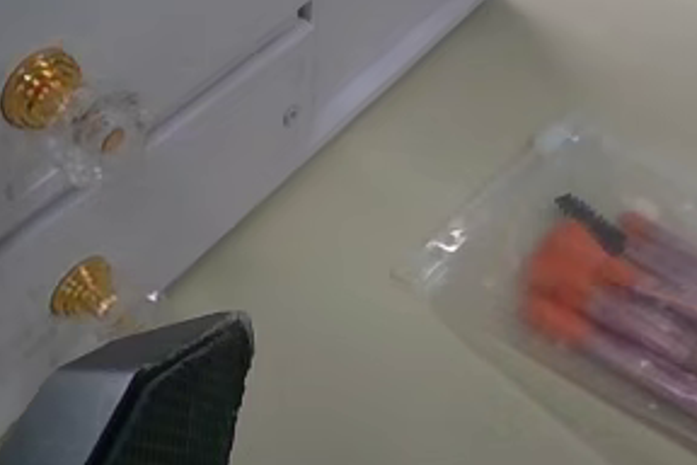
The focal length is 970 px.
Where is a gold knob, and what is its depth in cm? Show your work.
Position in the image: (39, 88)
Edge pixels: (7, 121), (71, 58)
Span in pixels = sqrt((71 - 7)**2 + (121 - 58)**2) = 90 px
Actual span ~ 1.3 cm
Distance = focal length * actual span / span in pixels = 970 * 1.3 / 90 = 14.0 cm
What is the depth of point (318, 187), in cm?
26.9
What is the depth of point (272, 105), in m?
0.217
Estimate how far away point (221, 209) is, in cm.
22.2
